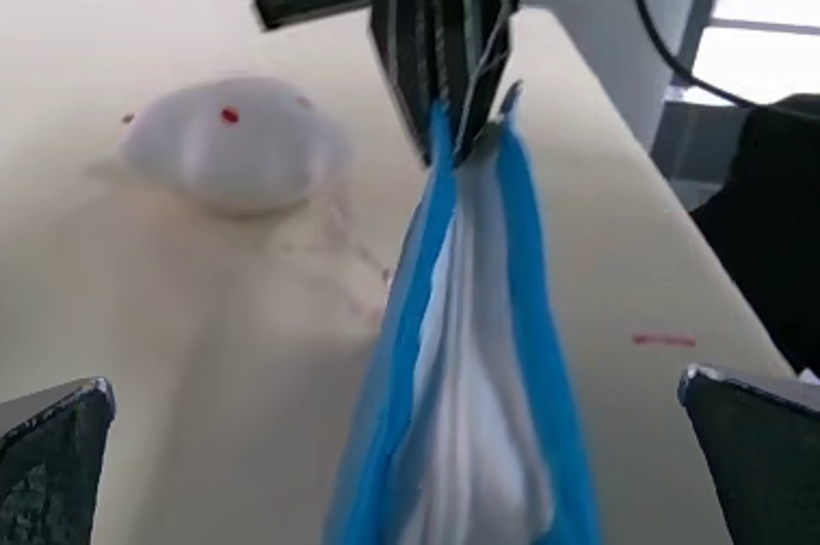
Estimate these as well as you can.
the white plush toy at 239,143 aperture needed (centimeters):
7
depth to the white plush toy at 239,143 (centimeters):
32
